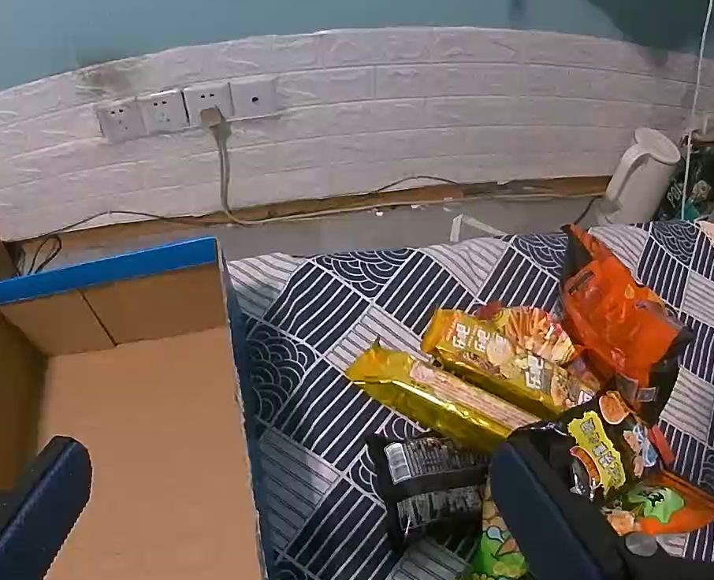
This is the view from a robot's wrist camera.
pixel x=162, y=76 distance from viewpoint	29 in.
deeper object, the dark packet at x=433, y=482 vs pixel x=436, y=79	Pixel x=436, y=79.
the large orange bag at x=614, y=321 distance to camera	14 in.
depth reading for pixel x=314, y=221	41 in.
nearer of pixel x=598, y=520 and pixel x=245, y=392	Pixel x=598, y=520.
